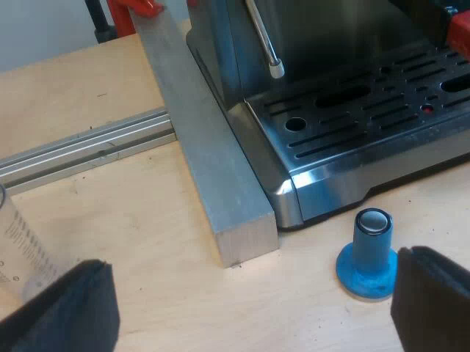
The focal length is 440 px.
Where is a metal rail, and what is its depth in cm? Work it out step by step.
Position in the image: (81, 150)
Opposite edges: (79, 133), (91, 168)
Apparent span = √((91 - 79)² + (168 - 133)²) = 37 px
Physical span ≈ 4.2 cm
Depth = focal length × physical span / apparent span = 440 × 4.2 / 37 = 49.9 cm
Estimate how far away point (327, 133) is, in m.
0.393
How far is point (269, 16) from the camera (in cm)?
39.2
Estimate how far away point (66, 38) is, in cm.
111.7
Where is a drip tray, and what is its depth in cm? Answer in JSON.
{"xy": [367, 110], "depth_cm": 40.6}
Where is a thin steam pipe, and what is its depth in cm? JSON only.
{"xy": [266, 40], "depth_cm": 39.6}
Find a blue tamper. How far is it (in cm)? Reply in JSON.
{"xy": [369, 257], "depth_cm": 31.7}
